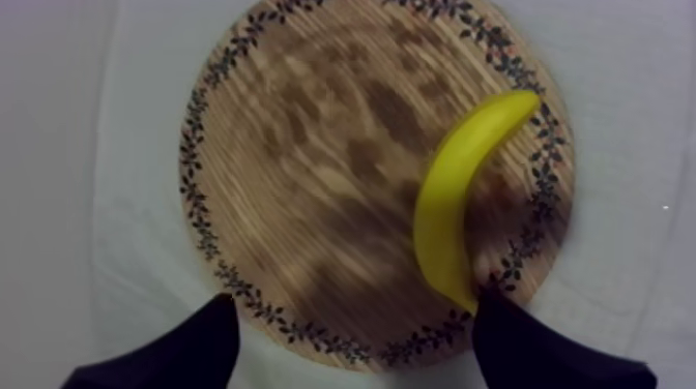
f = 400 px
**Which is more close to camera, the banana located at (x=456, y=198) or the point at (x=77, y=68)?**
the banana located at (x=456, y=198)

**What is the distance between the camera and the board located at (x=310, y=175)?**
333 millimetres

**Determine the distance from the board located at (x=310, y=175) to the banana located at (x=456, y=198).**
123 millimetres

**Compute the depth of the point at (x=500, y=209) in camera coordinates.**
282 millimetres

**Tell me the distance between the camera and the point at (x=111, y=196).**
401 millimetres

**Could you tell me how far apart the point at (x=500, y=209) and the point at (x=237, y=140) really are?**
233 millimetres

